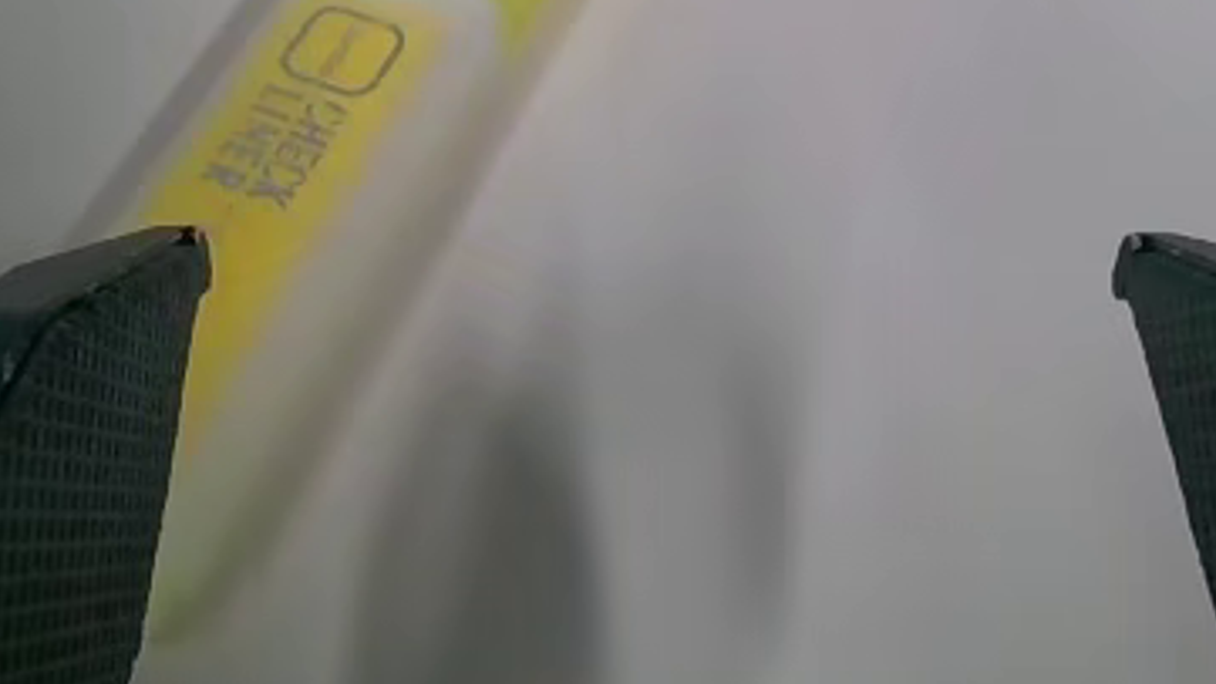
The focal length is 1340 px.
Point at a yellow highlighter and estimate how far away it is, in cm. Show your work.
Position in the image: (318, 166)
Endpoints: (185, 125), (422, 260)
Span in pixels = √((422 − 185)² + (260 − 125)²) = 273 px
Physical span ≈ 3.3 cm
Depth = focal length × physical span ÷ span in pixels = 1340 × 3.3 ÷ 273 = 16.2 cm
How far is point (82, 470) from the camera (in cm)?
7.6
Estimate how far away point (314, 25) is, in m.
0.170
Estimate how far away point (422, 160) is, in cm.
16.4
